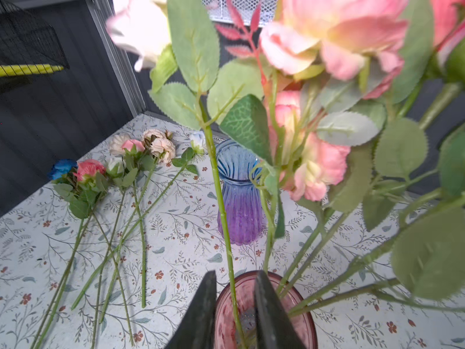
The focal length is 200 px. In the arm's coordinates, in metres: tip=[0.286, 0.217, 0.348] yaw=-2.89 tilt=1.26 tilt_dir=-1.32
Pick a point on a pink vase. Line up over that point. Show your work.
Pink vase: at (303, 330)
Spot straight below the gripper: (235, 334)
Error right in the picture ≈ 0.065 m
Error up in the picture ≈ -0.001 m
Picture right, in the arm's axes = (cos(yaw), sin(yaw)) = (cos(-2.89), sin(-2.89)) = (-0.969, -0.249)
Picture up, in the arm's axes = (-sin(yaw), cos(yaw)) = (0.249, -0.969)
Move = error right × picture right + error up × picture up = 0.065 × (-0.969, -0.249) + (-0.001) × (0.249, -0.969) = (-0.063, -0.015) m
Target = tip + move = (0.286, 0.217) + (-0.063, -0.015) = (0.223, 0.202) m
Length of the move = √((-0.063)² + (-0.015)²) = 0.065 m
Lined up before moving (within 0.02 m)? 0.065 ≥ 0.02, so no
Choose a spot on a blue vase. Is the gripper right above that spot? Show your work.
Blue vase: at (238, 161)
Spot straight below the gripper: (235, 334)
Error right in the picture ≈ 0.005 m
Error up in the picture ≈ 0.238 m
Picture right, in the arm's axes = (cos(yaw), sin(yaw)) = (cos(-2.89), sin(-2.89)) = (-0.969, -0.249)
Picture up, in the arm's axes = (-sin(yaw), cos(yaw)) = (0.249, -0.969)
Move = error right × picture right + error up × picture up = 0.005 × (-0.969, -0.249) + 0.238 × (0.249, -0.969) = (0.054, -0.232) m
Target = tip + move = (0.286, 0.217) + (0.054, -0.232) = (0.340, -0.015) m
Length of the move = √(0.054² + (-0.232)²) = 0.238 m
Lined up (within 0.02 m)? 0.238 ≥ 0.02, so no
